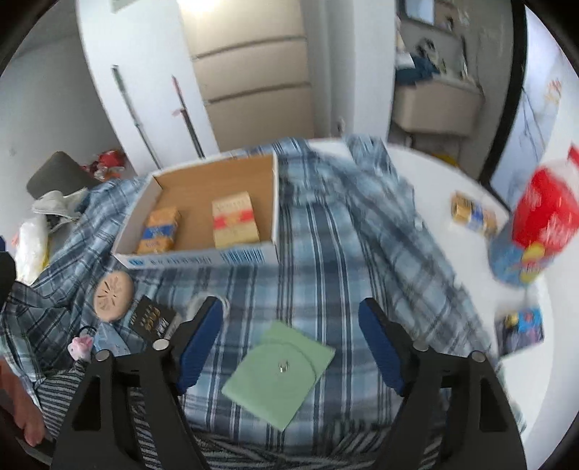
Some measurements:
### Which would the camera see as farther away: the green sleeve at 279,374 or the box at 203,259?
The box.

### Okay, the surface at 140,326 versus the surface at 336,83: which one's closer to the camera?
The surface at 140,326.

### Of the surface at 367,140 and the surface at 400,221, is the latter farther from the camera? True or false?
False.

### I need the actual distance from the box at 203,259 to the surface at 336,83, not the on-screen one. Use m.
Roughly 1.472m.

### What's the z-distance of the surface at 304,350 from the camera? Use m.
Roughly 0.197m.

